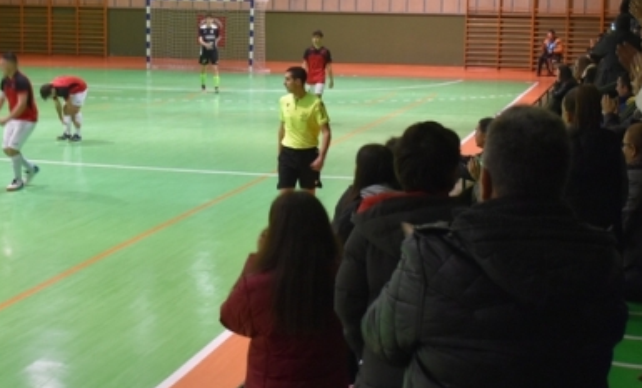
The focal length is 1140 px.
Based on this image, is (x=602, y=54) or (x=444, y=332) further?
(x=602, y=54)

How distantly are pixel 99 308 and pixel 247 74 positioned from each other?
88.6 feet

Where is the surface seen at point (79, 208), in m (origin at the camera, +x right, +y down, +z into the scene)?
(-2.99, 0.19, 14.10)

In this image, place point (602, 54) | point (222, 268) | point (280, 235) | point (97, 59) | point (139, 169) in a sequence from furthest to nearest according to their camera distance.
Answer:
point (97, 59) > point (139, 169) > point (602, 54) > point (222, 268) > point (280, 235)

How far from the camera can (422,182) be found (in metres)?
4.35

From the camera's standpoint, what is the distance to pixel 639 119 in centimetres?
899

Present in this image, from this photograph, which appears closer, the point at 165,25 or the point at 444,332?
the point at 444,332

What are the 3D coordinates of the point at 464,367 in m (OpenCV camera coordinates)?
(0.39, 0.47, 3.11)

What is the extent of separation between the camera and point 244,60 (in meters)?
40.5

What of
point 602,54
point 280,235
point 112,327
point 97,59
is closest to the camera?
point 280,235

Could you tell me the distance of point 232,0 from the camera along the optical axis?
40.5 meters

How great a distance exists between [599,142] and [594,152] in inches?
3.0

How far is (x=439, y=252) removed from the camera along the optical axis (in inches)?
122

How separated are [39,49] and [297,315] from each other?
131ft

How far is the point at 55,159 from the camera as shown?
18.0 metres

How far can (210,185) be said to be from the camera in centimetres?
1580

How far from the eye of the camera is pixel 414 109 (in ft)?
83.9

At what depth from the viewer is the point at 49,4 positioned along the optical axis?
42023 mm

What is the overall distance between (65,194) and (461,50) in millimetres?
25965

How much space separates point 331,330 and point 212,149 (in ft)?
48.8

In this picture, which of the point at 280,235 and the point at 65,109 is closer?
the point at 280,235

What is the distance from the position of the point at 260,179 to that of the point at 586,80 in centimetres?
514

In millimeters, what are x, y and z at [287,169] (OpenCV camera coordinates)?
(-384, -288, 13106)
